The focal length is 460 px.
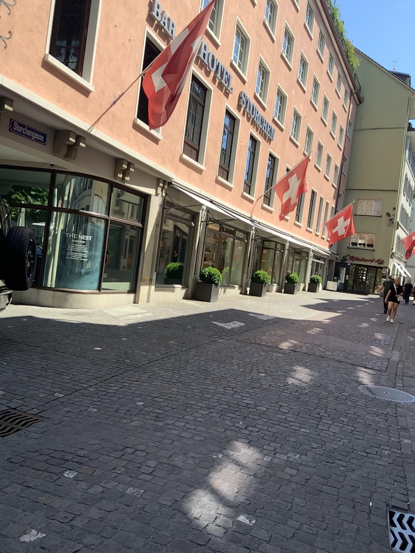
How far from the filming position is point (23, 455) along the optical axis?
116 inches

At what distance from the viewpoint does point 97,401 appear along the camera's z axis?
4160 mm

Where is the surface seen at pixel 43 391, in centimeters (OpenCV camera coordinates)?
(-154, 108, 431)

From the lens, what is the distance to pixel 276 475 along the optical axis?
312 cm

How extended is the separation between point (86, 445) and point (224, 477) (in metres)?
0.99

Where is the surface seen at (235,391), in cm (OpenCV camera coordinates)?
(29, 124, 495)

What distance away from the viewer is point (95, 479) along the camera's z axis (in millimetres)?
2711

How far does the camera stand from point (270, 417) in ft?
14.0

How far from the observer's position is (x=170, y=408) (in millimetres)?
4168

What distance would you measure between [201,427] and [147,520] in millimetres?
1432

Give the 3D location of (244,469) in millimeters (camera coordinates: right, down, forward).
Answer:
(243, 1314, 3133)

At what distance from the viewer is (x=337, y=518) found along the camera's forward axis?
2.70m

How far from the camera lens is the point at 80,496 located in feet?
8.20

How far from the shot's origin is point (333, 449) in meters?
3.73
